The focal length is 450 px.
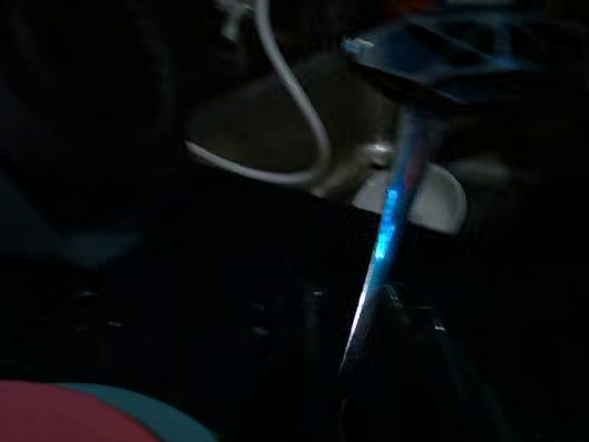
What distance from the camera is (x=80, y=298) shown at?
0.25 meters

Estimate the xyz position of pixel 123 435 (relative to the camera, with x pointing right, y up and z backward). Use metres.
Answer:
(-0.059, -0.075, -0.155)

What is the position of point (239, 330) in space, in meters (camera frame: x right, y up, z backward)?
(-0.027, -0.053, -0.217)

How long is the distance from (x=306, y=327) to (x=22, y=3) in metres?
0.22

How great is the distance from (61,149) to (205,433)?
167 mm

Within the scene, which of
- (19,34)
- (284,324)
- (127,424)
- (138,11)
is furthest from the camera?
(138,11)

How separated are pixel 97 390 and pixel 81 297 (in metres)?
0.09

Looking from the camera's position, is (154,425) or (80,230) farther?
(80,230)

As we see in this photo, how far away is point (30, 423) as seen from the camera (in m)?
0.16

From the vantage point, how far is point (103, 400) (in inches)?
6.60

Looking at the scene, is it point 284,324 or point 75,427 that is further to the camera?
point 75,427

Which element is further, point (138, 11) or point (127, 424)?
point (138, 11)

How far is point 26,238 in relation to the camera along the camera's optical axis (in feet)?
0.85

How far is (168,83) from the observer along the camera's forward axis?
11.92 inches

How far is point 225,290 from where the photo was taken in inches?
9.57

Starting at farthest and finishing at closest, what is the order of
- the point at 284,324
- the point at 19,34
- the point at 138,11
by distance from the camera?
the point at 138,11 → the point at 19,34 → the point at 284,324

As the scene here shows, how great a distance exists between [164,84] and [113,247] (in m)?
0.11

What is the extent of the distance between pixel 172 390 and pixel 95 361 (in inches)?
1.81

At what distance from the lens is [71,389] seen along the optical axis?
6.73 inches

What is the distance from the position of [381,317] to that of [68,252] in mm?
226

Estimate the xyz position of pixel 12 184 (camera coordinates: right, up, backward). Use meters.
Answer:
(-0.145, 0.019, -0.235)

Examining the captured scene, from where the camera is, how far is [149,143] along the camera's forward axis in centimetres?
28.8

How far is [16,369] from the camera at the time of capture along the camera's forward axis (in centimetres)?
21.5
